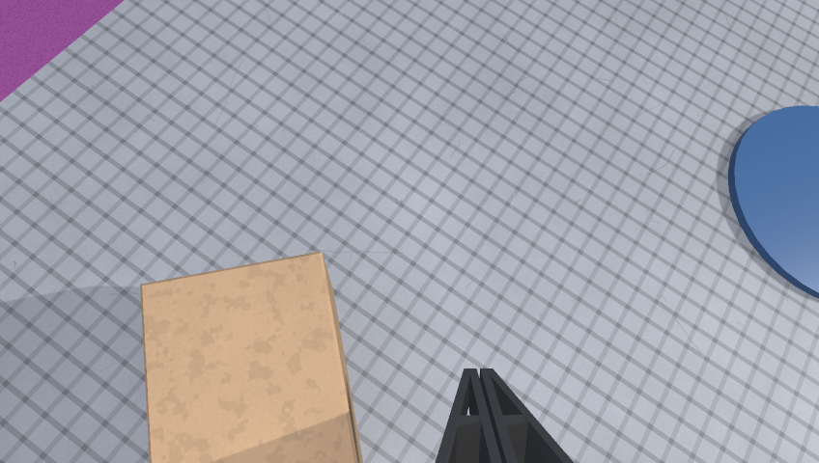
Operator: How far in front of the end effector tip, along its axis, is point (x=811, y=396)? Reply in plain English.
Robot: About 48 mm, forward only.
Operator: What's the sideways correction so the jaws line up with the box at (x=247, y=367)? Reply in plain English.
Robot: Something like 59 mm to the left.
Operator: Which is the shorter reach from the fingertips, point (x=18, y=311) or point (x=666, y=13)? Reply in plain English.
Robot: I'd say point (x=18, y=311).
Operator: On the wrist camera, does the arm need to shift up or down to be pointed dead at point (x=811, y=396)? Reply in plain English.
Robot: The answer is down.
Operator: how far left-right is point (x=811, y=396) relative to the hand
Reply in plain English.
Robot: Approximately 140 mm to the right.
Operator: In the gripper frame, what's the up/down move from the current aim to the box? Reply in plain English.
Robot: Move 9 mm up.
